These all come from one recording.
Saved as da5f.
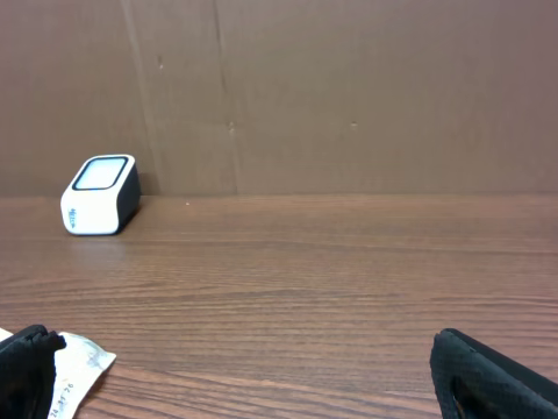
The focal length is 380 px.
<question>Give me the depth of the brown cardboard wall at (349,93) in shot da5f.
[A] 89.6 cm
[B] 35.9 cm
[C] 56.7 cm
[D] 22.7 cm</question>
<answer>[C] 56.7 cm</answer>
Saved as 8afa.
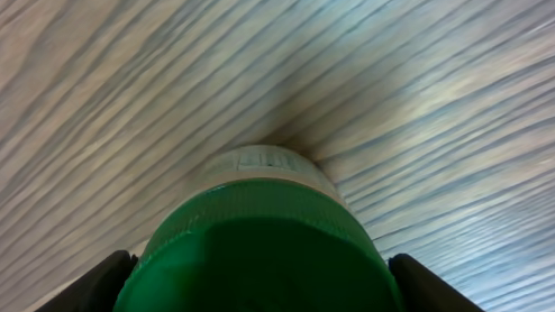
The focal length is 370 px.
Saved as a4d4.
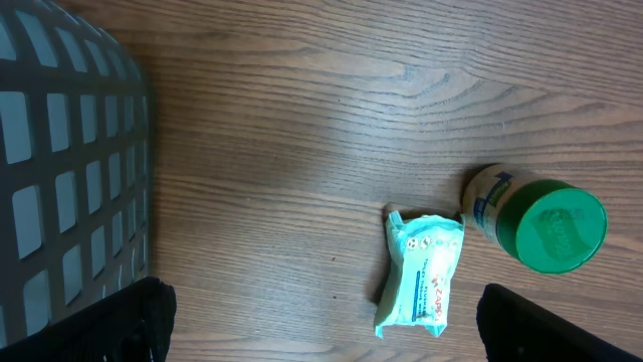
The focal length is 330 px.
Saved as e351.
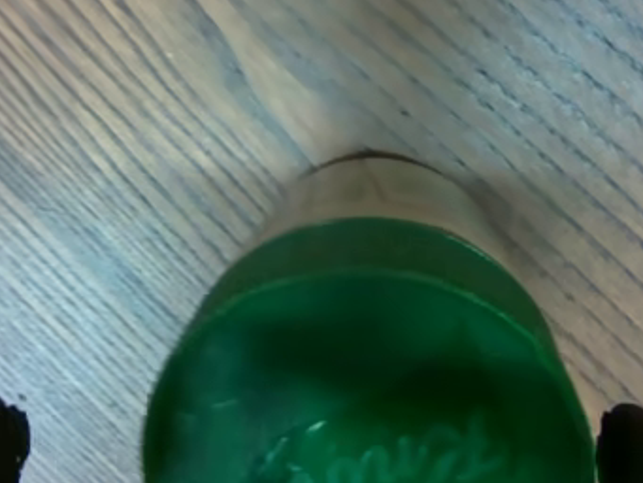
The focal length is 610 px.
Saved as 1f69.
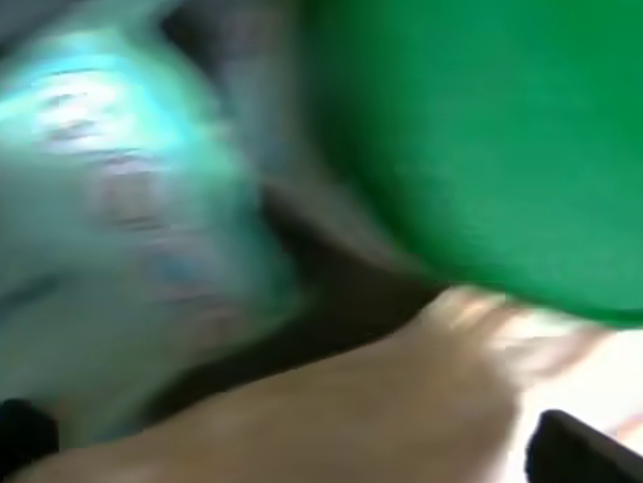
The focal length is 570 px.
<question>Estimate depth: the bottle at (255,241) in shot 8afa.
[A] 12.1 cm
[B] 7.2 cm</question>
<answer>[B] 7.2 cm</answer>
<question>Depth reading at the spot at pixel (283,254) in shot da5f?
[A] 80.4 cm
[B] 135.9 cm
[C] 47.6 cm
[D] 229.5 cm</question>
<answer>[C] 47.6 cm</answer>
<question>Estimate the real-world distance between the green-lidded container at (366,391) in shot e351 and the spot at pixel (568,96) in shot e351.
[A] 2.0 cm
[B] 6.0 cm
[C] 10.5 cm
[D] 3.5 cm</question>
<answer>[C] 10.5 cm</answer>
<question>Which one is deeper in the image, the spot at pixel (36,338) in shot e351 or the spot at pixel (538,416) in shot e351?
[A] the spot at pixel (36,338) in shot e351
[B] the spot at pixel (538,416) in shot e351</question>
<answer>[A] the spot at pixel (36,338) in shot e351</answer>
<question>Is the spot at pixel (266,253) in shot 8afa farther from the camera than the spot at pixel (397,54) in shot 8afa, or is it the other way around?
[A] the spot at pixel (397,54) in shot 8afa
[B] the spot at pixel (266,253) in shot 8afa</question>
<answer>[A] the spot at pixel (397,54) in shot 8afa</answer>
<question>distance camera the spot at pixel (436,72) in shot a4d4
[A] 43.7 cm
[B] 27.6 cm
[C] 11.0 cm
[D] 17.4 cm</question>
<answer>[B] 27.6 cm</answer>
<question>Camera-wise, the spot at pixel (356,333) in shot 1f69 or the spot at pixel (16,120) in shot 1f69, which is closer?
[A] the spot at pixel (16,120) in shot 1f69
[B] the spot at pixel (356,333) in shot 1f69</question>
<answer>[A] the spot at pixel (16,120) in shot 1f69</answer>
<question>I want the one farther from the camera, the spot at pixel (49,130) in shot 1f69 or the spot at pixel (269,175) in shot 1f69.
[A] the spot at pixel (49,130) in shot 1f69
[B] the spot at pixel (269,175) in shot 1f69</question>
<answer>[B] the spot at pixel (269,175) in shot 1f69</answer>
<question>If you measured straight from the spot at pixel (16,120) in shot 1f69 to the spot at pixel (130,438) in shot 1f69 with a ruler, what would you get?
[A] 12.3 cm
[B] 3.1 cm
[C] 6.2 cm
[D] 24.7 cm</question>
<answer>[C] 6.2 cm</answer>
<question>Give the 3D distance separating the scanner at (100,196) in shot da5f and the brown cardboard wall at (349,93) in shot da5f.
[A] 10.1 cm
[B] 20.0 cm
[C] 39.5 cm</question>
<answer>[C] 39.5 cm</answer>
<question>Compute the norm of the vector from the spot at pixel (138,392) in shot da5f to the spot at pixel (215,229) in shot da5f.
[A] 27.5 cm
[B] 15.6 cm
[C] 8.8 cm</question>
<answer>[A] 27.5 cm</answer>
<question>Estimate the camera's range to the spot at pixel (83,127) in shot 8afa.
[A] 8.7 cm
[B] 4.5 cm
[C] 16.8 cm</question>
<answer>[C] 16.8 cm</answer>
